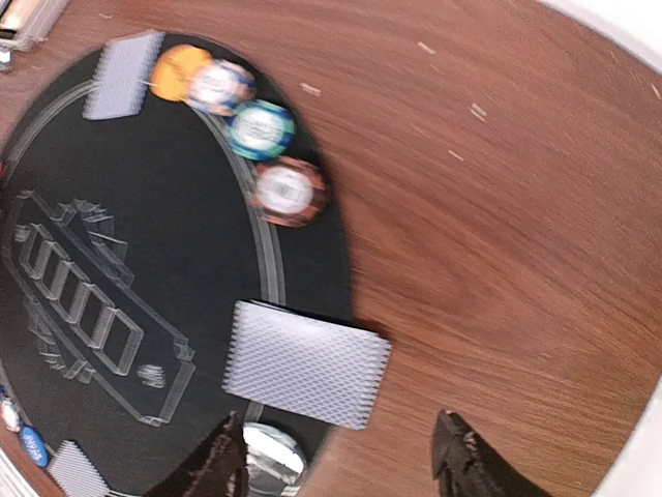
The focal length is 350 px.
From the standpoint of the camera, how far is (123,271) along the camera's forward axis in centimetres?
23.7

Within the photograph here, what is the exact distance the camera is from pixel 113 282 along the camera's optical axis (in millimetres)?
238

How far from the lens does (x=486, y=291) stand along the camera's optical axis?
199 mm

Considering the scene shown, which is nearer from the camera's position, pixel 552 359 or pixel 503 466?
pixel 503 466

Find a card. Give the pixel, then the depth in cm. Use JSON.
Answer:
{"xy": [308, 362], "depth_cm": 20.7}

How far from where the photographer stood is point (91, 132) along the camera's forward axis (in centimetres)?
25.5

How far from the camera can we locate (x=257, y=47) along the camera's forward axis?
9.28 inches

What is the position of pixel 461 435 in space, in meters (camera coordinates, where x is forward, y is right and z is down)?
(0.077, 0.032, 0.048)

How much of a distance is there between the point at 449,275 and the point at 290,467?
163mm

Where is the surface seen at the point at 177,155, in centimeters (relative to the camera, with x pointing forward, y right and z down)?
(23.6, -11.7, -6.6)

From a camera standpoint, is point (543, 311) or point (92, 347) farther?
point (92, 347)

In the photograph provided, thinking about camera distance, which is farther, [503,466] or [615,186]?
[615,186]

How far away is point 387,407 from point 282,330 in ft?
0.267

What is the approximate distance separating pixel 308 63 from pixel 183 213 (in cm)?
13.9

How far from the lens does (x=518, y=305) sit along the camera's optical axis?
0.195 m

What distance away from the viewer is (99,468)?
0.759ft

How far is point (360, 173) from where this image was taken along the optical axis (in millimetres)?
216

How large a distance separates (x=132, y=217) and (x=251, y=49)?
15.8 centimetres
